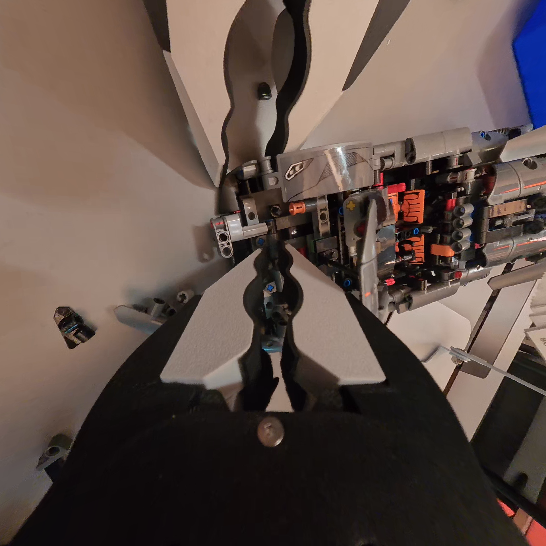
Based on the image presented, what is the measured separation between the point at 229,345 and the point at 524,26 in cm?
38.2

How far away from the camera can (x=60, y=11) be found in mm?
100

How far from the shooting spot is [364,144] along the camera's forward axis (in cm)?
12.3

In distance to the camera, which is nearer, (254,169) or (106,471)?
(106,471)

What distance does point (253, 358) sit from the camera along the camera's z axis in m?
0.071

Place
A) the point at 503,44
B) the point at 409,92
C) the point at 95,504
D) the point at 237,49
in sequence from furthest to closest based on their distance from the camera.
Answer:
1. the point at 503,44
2. the point at 409,92
3. the point at 237,49
4. the point at 95,504

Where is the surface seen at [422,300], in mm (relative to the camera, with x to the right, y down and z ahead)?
(113, 21, 174)

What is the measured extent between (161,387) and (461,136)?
0.210 metres

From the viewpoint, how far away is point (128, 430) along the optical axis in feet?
0.173

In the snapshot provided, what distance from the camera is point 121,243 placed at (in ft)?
0.423

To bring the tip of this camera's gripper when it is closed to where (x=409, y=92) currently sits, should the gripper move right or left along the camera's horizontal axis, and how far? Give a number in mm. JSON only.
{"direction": "right", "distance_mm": 109}

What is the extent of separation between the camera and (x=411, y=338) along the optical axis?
0.835 feet

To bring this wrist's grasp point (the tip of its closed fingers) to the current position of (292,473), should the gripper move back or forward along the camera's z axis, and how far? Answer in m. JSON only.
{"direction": "back", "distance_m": 0.109}

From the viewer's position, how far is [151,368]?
66mm

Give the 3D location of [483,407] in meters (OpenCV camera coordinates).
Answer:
(0.360, 0.230, 0.393)

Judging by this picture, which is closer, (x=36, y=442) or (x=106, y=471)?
(x=106, y=471)

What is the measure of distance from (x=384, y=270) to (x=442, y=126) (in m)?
0.160

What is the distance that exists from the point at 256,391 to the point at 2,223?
0.589 feet

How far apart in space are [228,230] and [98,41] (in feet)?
0.340

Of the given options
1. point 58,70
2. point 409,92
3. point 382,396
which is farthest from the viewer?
point 409,92

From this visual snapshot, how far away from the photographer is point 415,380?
0.064m

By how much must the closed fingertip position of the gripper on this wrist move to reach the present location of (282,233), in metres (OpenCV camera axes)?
(0.006, -0.012, 0.004)

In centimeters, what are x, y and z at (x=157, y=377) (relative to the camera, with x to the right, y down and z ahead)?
(-3.2, 2.9, 6.4)

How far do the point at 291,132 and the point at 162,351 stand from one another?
0.359 ft

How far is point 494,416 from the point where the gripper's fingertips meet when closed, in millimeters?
1292

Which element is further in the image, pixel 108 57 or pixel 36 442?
pixel 36 442

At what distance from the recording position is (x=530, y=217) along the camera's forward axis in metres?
0.153
